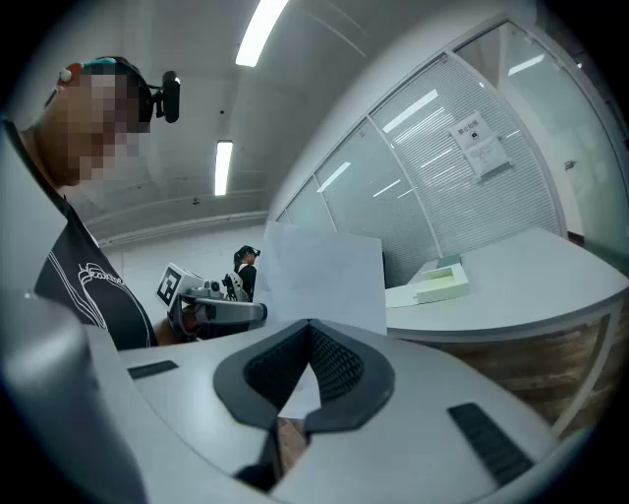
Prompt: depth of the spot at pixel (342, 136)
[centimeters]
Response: Approx. 155.9 centimeters.

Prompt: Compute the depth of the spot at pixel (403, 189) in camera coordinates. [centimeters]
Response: Approx. 124.0 centimeters.

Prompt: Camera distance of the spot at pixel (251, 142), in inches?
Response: Approx. 96.2 inches.

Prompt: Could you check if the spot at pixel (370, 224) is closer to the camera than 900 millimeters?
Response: No.

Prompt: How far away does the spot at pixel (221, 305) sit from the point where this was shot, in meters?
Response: Approx. 0.185 meters.

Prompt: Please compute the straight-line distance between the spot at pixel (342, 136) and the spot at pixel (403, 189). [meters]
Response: Approx. 1.018 meters.

